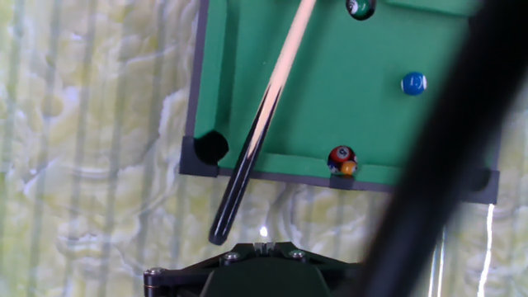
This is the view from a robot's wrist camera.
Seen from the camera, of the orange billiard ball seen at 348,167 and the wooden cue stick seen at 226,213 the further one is the orange billiard ball.
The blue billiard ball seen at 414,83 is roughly 2.5 cm across.
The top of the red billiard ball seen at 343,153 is 3.7 cm above the work surface.
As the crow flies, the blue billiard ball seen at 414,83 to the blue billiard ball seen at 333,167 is 12.7 cm.
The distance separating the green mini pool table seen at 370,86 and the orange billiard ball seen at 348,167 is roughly 9.7 cm.
